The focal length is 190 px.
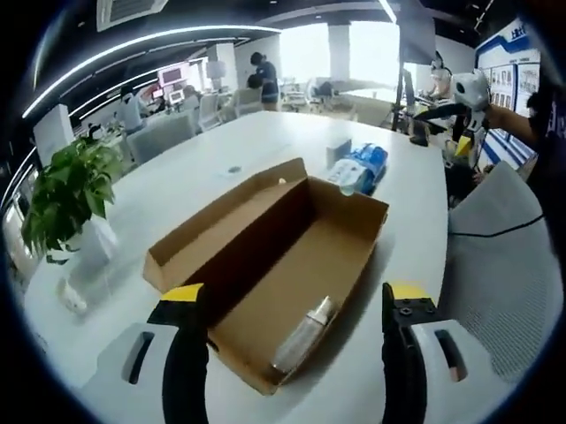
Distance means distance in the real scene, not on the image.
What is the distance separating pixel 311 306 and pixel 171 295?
20.4cm

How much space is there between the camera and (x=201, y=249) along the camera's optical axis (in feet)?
0.973

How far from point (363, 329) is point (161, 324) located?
9.66 inches

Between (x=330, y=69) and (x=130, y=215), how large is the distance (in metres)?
5.179

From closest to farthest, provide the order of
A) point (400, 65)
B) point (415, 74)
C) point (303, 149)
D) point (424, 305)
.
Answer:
point (424, 305) → point (303, 149) → point (400, 65) → point (415, 74)

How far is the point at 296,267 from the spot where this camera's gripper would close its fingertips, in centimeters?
17.3

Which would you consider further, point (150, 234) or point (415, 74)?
point (415, 74)

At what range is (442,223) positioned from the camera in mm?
326

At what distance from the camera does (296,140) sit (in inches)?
27.99

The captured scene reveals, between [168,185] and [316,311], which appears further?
[168,185]

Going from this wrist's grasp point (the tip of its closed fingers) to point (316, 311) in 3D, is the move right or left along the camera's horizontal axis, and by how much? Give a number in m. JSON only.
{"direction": "right", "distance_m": 0.034}

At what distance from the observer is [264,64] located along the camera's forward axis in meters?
2.274

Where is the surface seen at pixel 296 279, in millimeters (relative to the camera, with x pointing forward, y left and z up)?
(273, -9, -114)

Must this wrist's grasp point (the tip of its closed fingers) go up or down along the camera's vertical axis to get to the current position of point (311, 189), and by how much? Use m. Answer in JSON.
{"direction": "up", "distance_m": 0.079}

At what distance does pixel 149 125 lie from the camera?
75.6cm

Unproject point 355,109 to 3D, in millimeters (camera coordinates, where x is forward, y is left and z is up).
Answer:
(2150, -848, 1275)

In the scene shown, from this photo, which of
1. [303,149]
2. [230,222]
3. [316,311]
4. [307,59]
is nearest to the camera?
[316,311]

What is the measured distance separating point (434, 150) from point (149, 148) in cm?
147.5

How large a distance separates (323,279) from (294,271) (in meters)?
0.048

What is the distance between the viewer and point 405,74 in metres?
0.733

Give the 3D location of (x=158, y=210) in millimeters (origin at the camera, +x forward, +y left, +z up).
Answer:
(428, 368, -15)

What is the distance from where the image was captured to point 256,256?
271 mm

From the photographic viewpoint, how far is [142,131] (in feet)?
2.426

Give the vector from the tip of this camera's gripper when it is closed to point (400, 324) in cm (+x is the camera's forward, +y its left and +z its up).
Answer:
(-6.4, -5.1, -0.3)

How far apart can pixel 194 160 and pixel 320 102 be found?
4269 millimetres

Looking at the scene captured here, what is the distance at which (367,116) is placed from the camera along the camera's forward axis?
205.8 centimetres

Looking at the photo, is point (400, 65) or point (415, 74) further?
point (415, 74)
